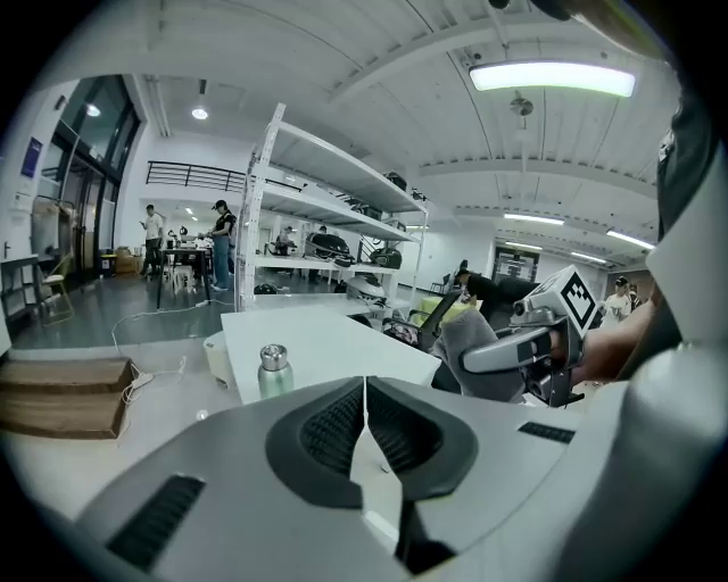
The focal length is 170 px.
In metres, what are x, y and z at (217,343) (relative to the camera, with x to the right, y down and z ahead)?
(-1.050, 0.363, 1.005)

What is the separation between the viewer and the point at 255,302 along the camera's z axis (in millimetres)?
1198

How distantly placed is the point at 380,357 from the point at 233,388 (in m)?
1.312

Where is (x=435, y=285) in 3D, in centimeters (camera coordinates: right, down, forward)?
(236.3, -26.4, 535.9)

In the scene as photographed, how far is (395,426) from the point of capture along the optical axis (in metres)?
0.075

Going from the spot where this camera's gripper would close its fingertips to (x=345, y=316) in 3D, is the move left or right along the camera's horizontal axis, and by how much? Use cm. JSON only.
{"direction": "left", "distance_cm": 10.5}

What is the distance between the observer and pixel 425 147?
200.4cm

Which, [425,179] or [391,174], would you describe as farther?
[425,179]

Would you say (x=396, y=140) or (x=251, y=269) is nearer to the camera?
(x=251, y=269)

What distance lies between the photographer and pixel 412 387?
0.292ft

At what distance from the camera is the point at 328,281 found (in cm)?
492.4

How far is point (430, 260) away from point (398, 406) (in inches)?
236.97

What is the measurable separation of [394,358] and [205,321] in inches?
81.46

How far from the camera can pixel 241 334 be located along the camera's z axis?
0.565 m

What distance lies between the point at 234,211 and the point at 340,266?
6.465 metres

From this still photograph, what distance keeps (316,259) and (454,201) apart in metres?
4.087

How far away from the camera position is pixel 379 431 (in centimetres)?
8.6

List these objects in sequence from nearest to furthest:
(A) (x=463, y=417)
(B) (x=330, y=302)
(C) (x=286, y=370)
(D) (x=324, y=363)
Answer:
(A) (x=463, y=417)
(C) (x=286, y=370)
(D) (x=324, y=363)
(B) (x=330, y=302)

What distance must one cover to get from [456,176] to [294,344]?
12.051 ft

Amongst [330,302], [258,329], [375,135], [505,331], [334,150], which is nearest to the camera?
[505,331]

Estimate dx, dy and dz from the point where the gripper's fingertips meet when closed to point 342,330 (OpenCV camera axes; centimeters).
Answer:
(-9.8, 11.2, 66.0)

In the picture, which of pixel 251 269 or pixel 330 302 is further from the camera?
pixel 330 302

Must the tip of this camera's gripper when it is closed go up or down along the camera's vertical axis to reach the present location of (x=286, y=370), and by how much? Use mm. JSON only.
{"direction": "down", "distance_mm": 98}

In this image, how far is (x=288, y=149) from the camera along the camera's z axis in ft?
3.233

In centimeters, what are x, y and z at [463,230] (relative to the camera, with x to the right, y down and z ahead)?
(317.1, -201.3, 477.8)

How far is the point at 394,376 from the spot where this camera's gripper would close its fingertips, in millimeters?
425

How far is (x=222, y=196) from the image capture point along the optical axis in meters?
4.473
